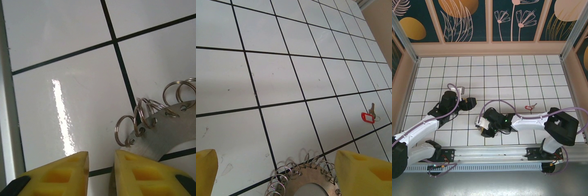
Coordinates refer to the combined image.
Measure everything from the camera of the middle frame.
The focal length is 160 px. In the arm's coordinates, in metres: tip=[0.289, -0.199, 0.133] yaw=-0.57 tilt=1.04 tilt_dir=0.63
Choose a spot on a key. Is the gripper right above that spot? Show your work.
Key: at (367, 117)
Where the gripper would land: (218, 168)
Error right in the image ≈ 0.340 m
Error up in the image ≈ 0.126 m
Image right, in the arm's axes = (cos(yaw), sin(yaw)) = (cos(-0.57), sin(-0.57)) = (0.842, -0.540)
Image up, in the arm's axes = (-sin(yaw), cos(yaw)) = (0.540, 0.842)
Move = error right · image right + error up · image up = 0.340 · (0.842, -0.540) + 0.126 · (0.540, 0.842) = (0.354, -0.078) m
Goal = tip + move = (0.289, -0.199) + (0.354, -0.078) = (0.643, -0.277) m
Length of the move = √(0.354² + (-0.078)²) = 0.362 m
Lined up (within 0.02 m)? 0.362 ≥ 0.02, so no
